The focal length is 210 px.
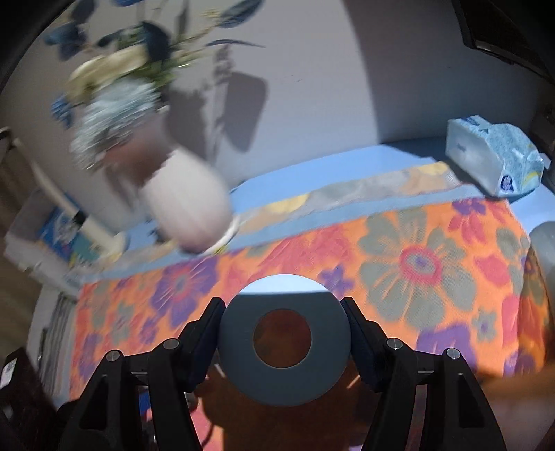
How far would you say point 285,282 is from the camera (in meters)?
0.109

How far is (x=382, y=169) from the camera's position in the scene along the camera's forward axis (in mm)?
228

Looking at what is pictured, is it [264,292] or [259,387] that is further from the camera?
[264,292]

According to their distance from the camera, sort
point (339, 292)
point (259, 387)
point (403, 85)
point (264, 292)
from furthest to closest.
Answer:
1. point (403, 85)
2. point (339, 292)
3. point (264, 292)
4. point (259, 387)

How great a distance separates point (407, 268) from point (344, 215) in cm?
8.0

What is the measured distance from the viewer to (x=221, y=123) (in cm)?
25.3

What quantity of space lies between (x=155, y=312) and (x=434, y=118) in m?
0.464

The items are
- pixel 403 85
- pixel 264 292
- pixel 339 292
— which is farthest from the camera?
pixel 403 85

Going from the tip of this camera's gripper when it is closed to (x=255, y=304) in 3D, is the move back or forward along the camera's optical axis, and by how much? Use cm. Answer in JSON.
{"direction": "back", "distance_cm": 2.4}

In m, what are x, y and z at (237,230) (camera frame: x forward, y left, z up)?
(0.254, 0.051, 0.018)

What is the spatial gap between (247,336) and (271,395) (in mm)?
32

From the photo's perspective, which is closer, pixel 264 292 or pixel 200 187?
pixel 264 292

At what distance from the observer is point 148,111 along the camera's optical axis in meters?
0.121

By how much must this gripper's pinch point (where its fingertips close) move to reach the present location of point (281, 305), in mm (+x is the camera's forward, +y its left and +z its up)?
(-26, 1, 7)

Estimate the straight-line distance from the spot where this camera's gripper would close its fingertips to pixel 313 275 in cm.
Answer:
5.6

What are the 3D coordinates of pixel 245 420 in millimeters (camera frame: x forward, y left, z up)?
(123, 27, -135)

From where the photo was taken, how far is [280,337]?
155 millimetres

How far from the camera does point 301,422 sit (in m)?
0.111

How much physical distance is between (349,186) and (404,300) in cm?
14.3

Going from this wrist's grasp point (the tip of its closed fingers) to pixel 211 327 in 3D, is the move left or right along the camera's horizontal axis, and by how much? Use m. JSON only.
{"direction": "left", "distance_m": 0.034}

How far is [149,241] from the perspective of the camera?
0.349 meters

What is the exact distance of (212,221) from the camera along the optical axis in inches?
8.48

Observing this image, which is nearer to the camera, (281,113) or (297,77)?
(297,77)

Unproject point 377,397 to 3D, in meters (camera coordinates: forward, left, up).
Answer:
(0.104, -0.064, -0.100)

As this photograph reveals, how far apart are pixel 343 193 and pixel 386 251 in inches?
3.57

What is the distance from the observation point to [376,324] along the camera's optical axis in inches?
3.41

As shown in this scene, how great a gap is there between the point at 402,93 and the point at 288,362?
327 millimetres
